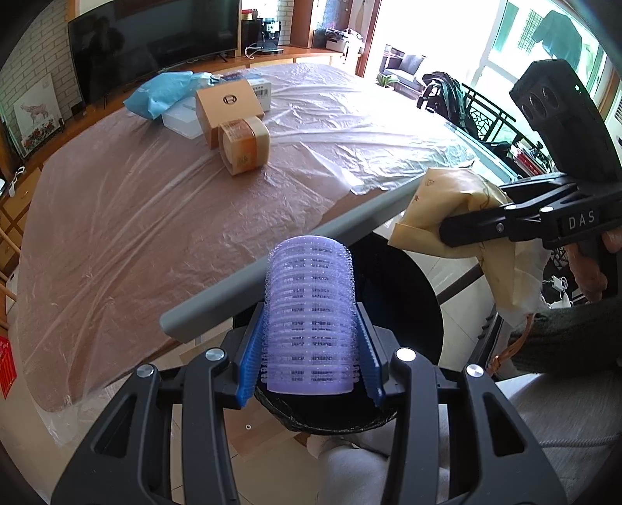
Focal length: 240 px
Can you tell how far the spot at pixel (177, 150) is from the camera? No need to be exact. Use a full sentence.

The scene depth at the spot at pixel (177, 150) is 22 centimetres.

The spot at pixel (174, 241) further away than the spot at pixel (386, 215)?

no

Which one is deeper in the image, the spot at pixel (228, 210) or the spot at pixel (287, 309)? Use a full sentence.

In terms of distance to the camera, between the spot at pixel (287, 309) and the spot at pixel (228, 210) the larger belongs to the spot at pixel (228, 210).

Looking at this photo, what's the depth of the spot at pixel (104, 259)? No need to be exact. Use a full sentence.

Along the camera's viewing axis, the spot at pixel (104, 259) is 14 centimetres out.

Give the depth of the spot at pixel (289, 334) relative to the camera. No need to be exact. Use a full sentence.

In camera coordinates, the spot at pixel (289, 334) has a depth of 8 centimetres.

how far away is the spot at pixel (287, 309) from the spot at pixel (289, 334)
No need to be exact. Use a full sentence.

Going straight from the spot at pixel (289, 334) to the spot at pixel (287, 309) covers 1 centimetre.

